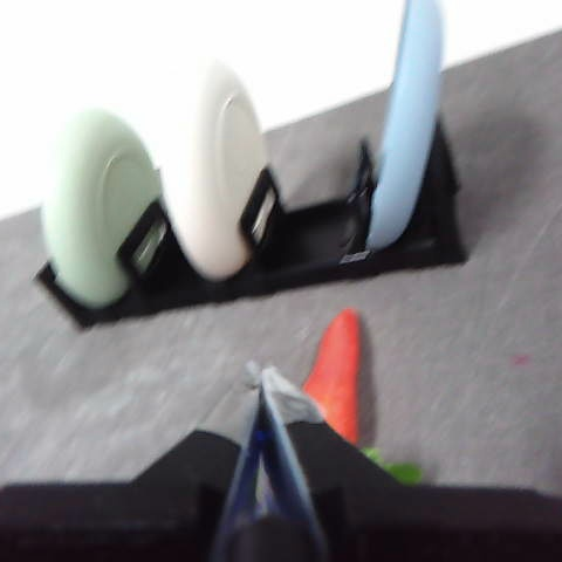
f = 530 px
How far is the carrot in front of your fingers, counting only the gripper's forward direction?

18.3 centimeters

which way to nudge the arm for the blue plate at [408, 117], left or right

Right

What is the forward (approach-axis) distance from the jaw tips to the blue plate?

22.2 centimeters

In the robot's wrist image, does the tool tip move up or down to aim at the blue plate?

Up

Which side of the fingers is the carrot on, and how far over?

Right: 5.0 centimeters

